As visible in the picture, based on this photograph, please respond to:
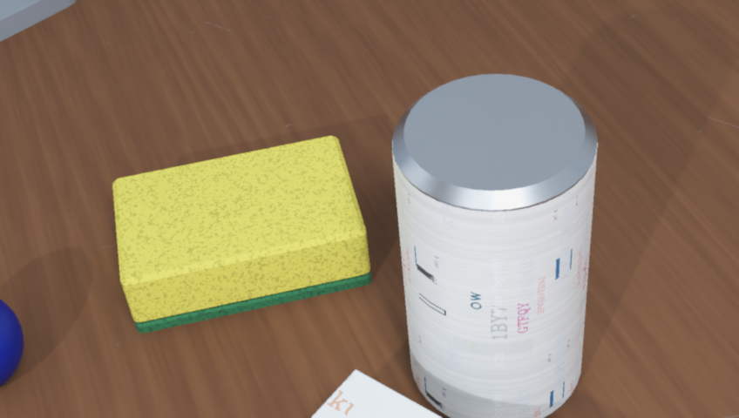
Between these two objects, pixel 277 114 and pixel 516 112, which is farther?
pixel 277 114

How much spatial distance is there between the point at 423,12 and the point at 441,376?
27.2 centimetres

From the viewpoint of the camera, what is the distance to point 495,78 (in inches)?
15.51

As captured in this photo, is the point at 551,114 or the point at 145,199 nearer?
the point at 551,114

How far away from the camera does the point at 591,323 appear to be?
18.56 inches

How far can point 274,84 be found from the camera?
0.602m

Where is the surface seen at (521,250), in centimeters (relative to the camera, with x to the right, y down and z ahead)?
(4.8, 1.3, 36.8)

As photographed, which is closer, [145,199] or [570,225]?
[570,225]

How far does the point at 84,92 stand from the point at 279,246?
0.637ft

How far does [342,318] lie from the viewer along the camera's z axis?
1.588 ft

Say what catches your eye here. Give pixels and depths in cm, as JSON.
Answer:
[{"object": "can", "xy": [495, 243], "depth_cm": 36.5}]

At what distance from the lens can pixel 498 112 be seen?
1.250ft

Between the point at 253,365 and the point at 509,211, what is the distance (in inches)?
6.23

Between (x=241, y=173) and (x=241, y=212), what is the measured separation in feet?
0.079

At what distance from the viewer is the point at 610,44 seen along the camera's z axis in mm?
603

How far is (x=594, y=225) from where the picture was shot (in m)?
0.511

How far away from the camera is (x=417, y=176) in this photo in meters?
0.365

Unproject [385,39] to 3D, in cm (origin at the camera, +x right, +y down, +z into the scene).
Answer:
(0.9, -9.0, 62.2)
